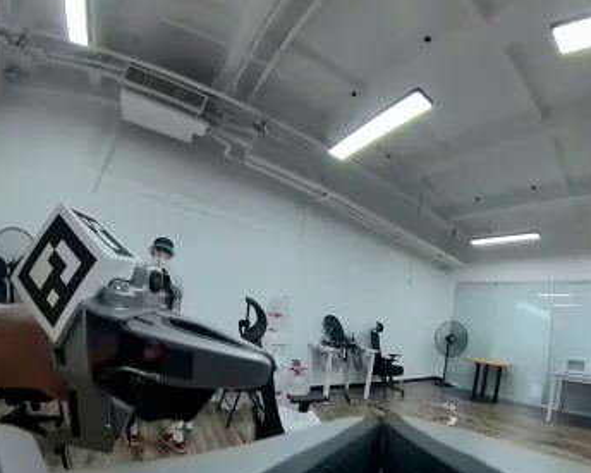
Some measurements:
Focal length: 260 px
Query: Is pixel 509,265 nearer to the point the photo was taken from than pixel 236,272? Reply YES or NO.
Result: NO
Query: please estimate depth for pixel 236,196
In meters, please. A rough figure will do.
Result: 3.5 meters
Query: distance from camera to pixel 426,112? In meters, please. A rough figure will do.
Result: 2.8 meters
